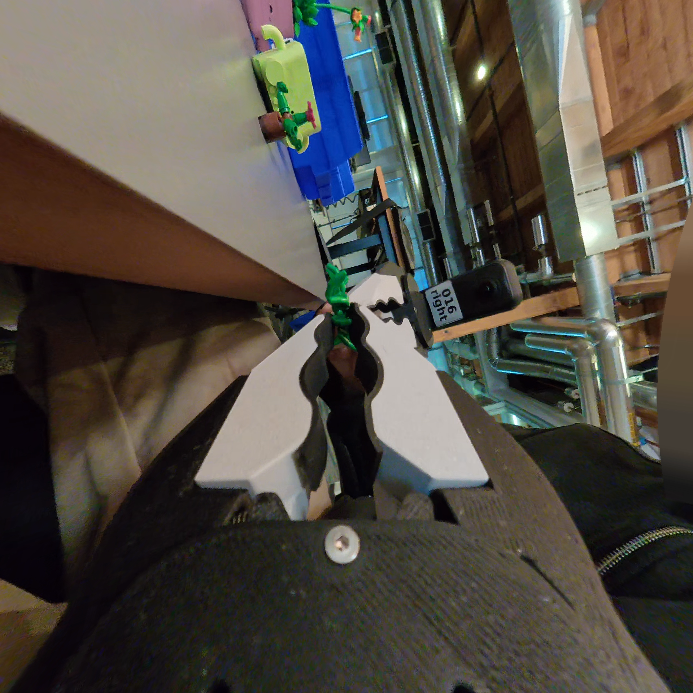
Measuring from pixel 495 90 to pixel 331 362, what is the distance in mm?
5266

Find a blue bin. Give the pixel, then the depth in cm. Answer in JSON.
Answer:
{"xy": [330, 123], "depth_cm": 40.7}

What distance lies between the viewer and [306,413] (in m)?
0.080

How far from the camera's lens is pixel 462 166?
445.9 centimetres

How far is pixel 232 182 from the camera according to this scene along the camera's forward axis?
9.5 centimetres

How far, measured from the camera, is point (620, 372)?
85.88 inches

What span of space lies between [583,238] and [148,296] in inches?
118.32

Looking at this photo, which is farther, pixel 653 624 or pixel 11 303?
pixel 11 303

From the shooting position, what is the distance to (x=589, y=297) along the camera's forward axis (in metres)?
2.455

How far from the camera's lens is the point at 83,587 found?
48 millimetres

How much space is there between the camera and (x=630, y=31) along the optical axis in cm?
234.4

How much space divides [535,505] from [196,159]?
0.109m

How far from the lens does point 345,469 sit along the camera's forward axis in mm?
340

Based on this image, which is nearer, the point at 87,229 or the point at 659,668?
the point at 87,229

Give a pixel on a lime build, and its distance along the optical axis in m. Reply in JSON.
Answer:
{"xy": [288, 71], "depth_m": 0.251}

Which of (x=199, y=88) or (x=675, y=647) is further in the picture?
(x=675, y=647)

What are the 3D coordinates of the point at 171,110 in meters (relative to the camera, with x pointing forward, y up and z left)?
(0.064, 0.052, 0.038)

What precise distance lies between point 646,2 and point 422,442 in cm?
405.1

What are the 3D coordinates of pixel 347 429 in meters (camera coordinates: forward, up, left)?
(0.345, -0.098, -0.001)
